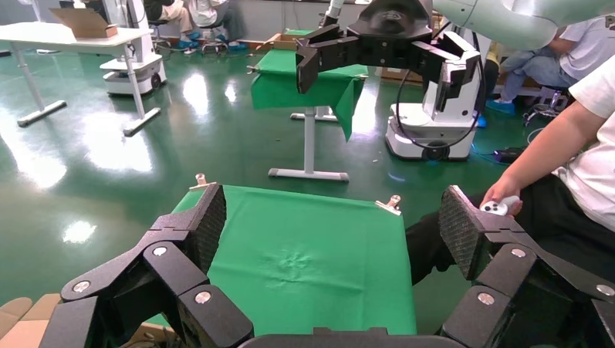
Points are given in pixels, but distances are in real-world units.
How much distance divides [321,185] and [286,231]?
1.551m

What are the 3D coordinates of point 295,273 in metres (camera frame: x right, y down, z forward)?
(-0.026, 0.212, 0.713)

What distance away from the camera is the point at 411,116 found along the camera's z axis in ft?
8.425

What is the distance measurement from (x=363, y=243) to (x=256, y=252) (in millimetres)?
251

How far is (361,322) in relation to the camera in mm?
621

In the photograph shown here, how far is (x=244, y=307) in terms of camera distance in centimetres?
64.3

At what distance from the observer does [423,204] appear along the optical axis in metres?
2.199

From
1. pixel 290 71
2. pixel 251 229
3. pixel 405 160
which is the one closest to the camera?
pixel 251 229

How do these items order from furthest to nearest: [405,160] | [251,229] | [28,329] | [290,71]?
[405,160] → [290,71] → [251,229] → [28,329]

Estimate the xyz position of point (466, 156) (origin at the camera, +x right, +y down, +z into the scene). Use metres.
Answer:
(1.296, -0.144, 2.712)

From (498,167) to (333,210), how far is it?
2.249m

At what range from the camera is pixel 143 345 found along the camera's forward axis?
1.830 feet

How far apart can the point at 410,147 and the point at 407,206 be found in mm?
595

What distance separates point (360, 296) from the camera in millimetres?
669

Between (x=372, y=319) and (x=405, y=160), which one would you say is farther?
(x=405, y=160)

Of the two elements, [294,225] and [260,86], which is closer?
[294,225]

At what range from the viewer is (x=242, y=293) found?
669mm

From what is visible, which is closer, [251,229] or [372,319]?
[372,319]

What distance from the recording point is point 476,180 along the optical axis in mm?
2450

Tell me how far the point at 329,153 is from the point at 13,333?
2.277 metres

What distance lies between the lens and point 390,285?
2.278 feet

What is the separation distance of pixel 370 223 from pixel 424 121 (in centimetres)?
186.8

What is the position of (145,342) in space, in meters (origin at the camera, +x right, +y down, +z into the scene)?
(-0.273, 0.285, 0.561)
